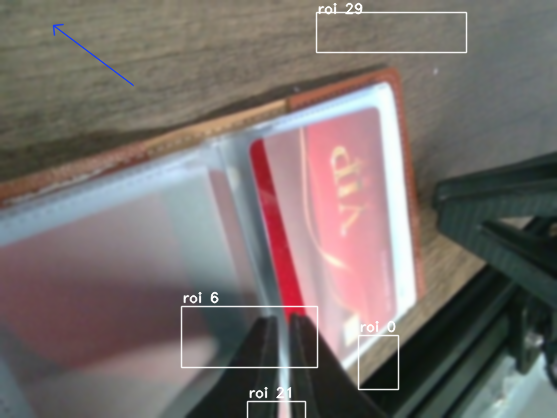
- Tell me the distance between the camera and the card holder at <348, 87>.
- 11.4 centimeters.
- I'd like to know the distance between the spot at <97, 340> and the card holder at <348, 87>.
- 10.2 centimeters.
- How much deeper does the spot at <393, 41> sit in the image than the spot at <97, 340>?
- 6.0 centimeters.
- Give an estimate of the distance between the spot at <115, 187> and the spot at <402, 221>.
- 10.3 centimeters.
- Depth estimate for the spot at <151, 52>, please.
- 8.1 centimeters.
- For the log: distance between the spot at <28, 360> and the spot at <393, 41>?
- 14.7 centimeters.
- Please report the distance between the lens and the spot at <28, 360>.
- 6.3 centimeters.
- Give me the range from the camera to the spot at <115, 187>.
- 7.0 centimeters.
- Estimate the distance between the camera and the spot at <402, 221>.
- 13.2 centimeters.
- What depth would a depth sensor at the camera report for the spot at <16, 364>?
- 6.3 centimeters.
